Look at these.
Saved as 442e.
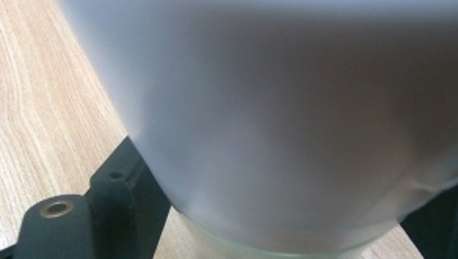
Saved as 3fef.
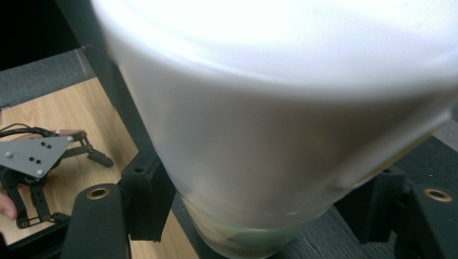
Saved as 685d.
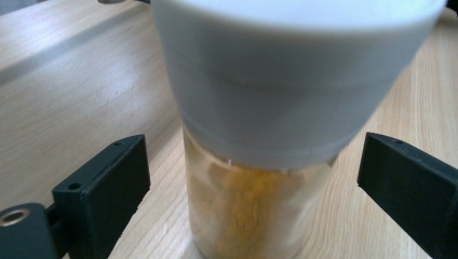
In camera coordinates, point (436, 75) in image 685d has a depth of 0.22m.
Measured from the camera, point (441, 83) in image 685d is 0.22m away.
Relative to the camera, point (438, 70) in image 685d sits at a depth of 0.23m.
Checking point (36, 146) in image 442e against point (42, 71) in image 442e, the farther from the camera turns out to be point (42, 71) in image 442e.
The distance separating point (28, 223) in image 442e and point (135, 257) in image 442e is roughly 0.02m.
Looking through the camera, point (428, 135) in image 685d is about 0.17m away.
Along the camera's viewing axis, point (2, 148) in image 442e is 0.16m out.
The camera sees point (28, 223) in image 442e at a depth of 0.06m.
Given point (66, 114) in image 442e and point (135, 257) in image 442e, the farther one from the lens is point (66, 114) in image 442e.
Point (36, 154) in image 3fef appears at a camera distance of 0.27m.
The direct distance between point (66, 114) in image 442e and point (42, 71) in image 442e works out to 0.03m.
